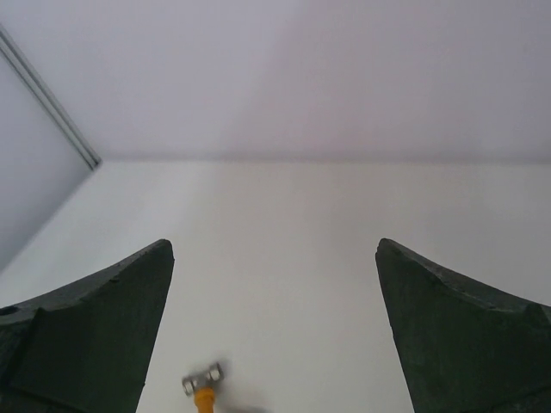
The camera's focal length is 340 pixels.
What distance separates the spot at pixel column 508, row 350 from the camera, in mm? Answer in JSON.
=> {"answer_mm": 66}
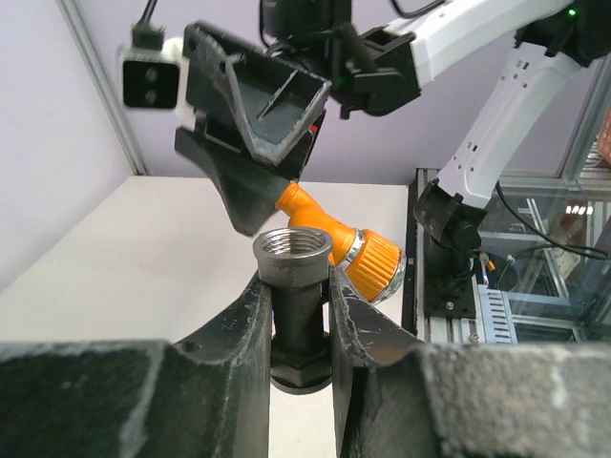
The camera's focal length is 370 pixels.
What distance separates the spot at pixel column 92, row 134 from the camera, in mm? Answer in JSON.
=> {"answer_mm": 844}
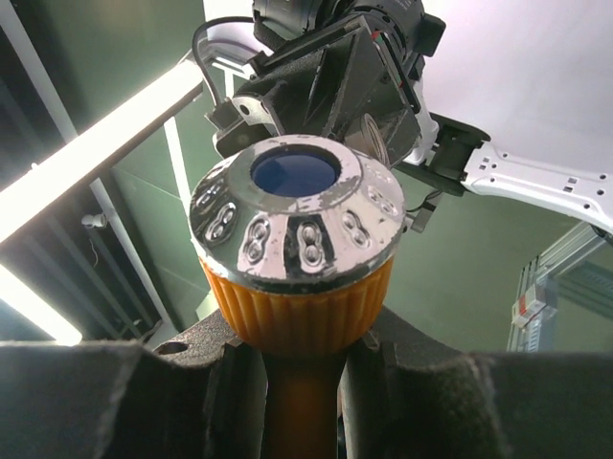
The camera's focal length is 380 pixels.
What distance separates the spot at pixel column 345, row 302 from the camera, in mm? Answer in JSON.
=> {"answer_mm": 65}
